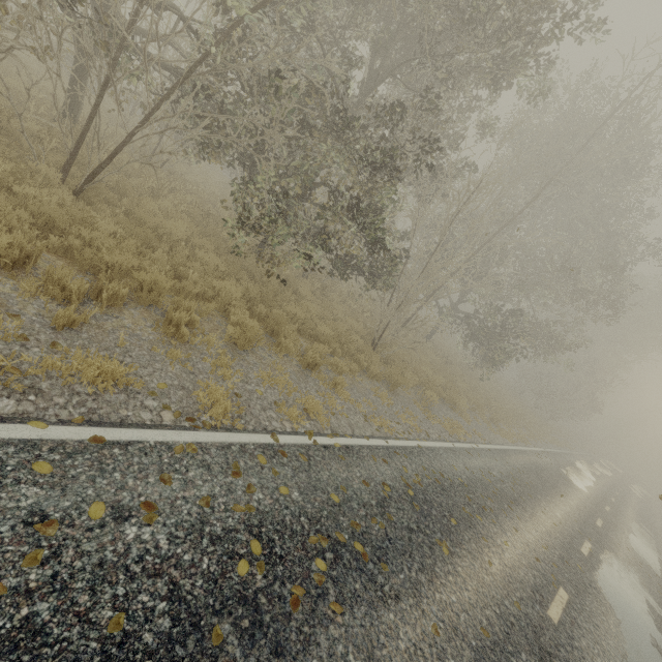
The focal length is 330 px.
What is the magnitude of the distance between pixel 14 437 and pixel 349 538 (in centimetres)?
360

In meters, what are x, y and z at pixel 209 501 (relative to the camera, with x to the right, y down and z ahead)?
(-1.23, 1.72, 3.34)

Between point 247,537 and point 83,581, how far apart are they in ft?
4.54

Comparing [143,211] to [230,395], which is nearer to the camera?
[230,395]

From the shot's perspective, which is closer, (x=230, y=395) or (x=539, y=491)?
(x=230, y=395)

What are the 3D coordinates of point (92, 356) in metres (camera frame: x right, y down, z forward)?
(-2.99, 0.32, 4.14)

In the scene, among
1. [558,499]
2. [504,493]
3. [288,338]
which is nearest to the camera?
[288,338]

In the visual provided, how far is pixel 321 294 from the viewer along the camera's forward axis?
14141 mm

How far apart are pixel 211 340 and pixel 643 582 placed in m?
15.2

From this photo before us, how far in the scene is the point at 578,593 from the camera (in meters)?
6.92

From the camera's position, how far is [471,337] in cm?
1917

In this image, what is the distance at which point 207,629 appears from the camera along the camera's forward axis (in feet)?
8.15

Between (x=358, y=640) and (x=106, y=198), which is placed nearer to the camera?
(x=358, y=640)

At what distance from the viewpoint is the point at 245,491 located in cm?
373

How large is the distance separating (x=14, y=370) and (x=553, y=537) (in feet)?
37.8

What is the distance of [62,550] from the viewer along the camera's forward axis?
234cm

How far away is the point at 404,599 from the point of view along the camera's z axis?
12.7ft

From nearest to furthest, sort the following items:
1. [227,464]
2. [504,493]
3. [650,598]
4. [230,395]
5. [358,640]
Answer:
1. [358,640]
2. [227,464]
3. [230,395]
4. [504,493]
5. [650,598]

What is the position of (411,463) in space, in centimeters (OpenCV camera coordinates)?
(168, 278, 693)

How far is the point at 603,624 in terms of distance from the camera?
6543mm

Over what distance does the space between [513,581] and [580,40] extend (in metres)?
12.5

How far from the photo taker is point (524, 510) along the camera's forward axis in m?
8.85

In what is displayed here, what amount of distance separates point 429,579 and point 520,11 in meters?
10.9
